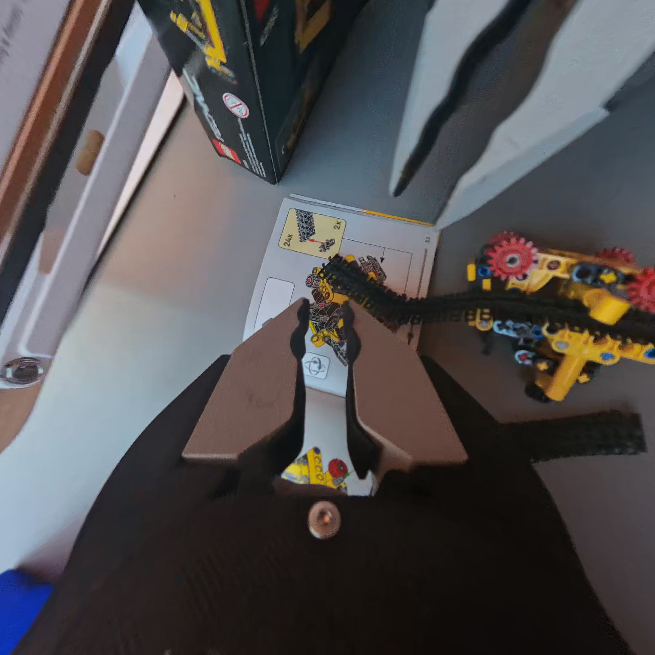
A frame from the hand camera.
Input: Please tell me whether the table at (177, 301) or the spot at pixel (496, 535) is farther from the camera.
[A] the spot at pixel (496, 535) [B] the table at (177, 301)
Output: [B] the table at (177, 301)
Input: Please tell me whether the spot at pixel (418, 103) or the spot at pixel (119, 417) is farther from the camera.
[A] the spot at pixel (418, 103) [B] the spot at pixel (119, 417)
Output: [B] the spot at pixel (119, 417)
Input: Please tell me whether the spot at pixel (253, 147) or the spot at pixel (348, 229) is farther from the camera.
[A] the spot at pixel (253, 147) [B] the spot at pixel (348, 229)
Output: [B] the spot at pixel (348, 229)
